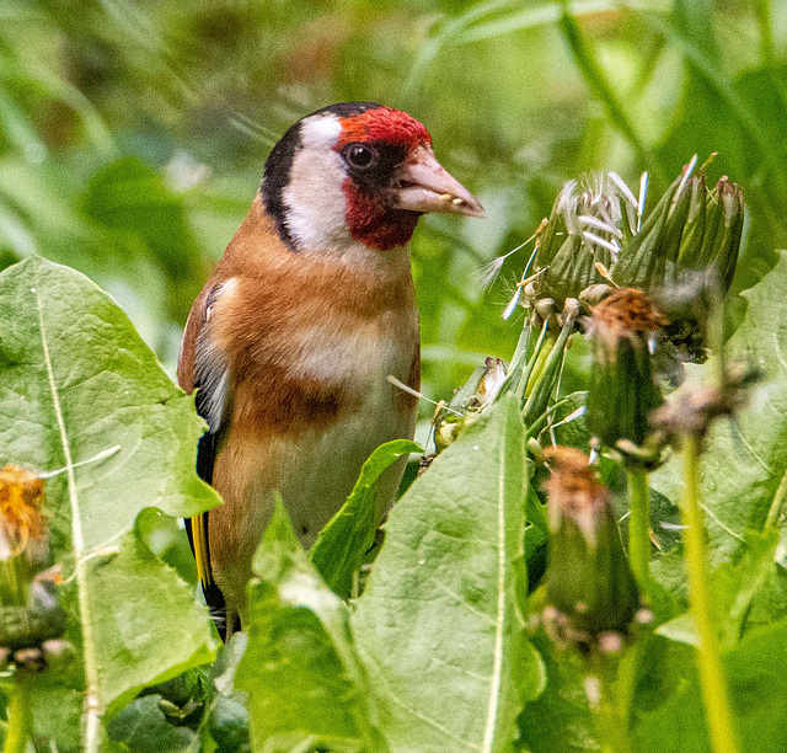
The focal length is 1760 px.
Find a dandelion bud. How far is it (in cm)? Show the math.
Pixel: (584, 557)
Edge pixels: (565, 447), (599, 649)
Apparent size = √((599 − 565)² + (649 − 447)²) = 205 px
Real size ≈ 2.7 cm
Depth = focal length × real size ÷ apparent size = 1760 × 2.7 ÷ 205 = 23.2 cm
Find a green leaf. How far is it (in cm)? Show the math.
Pixel: (453, 599)
Edge pixels: (433, 749), (502, 400)
Apparent size = √((502 − 433)² + (749 − 400)²) = 356 px
Real size ≈ 5.0 cm
Depth = focal length × real size ÷ apparent size = 1760 × 5.0 ÷ 356 = 24.7 cm
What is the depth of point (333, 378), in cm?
37.3
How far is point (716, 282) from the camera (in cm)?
26.4
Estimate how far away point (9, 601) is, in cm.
23.8
